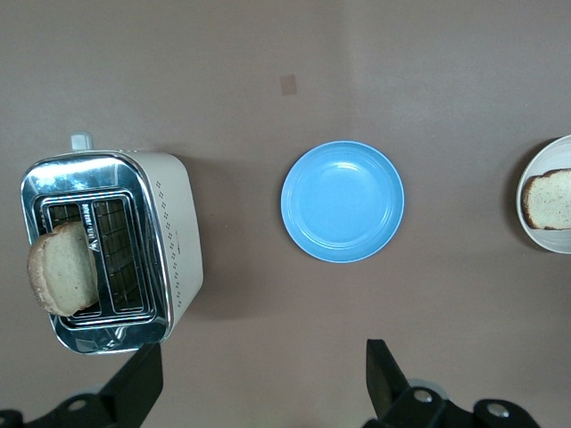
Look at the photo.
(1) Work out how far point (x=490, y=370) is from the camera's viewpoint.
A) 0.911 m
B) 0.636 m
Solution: B
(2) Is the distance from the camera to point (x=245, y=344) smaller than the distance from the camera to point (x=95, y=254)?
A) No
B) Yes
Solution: A
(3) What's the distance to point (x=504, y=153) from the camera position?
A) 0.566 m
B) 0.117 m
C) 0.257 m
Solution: A
